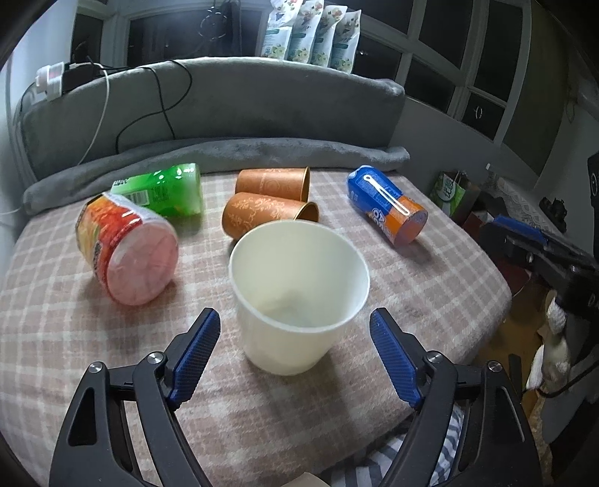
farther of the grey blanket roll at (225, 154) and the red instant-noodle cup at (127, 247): the grey blanket roll
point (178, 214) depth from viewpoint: 24.3 cm
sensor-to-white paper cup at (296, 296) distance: 16.6 cm
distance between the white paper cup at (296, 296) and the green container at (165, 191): 18.3 cm
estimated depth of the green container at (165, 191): 22.1 cm
